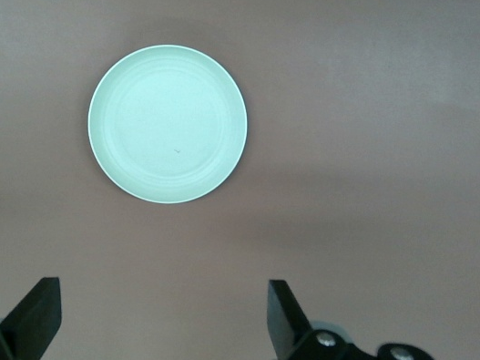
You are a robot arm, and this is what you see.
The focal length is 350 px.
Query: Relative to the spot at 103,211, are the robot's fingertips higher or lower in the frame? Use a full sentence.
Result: The robot's fingertips are lower in the frame.
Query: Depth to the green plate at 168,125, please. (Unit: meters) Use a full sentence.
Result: The range from the camera to the green plate at 168,125 is 0.510 m.
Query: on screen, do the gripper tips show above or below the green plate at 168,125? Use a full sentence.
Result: The gripper tips appear below the green plate at 168,125 in the image.
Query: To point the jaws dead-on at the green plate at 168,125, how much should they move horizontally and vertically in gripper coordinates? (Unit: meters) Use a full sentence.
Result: The gripper should go 0.019 m to the left and 0.068 m up.
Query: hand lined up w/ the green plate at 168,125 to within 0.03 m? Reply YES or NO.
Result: NO.
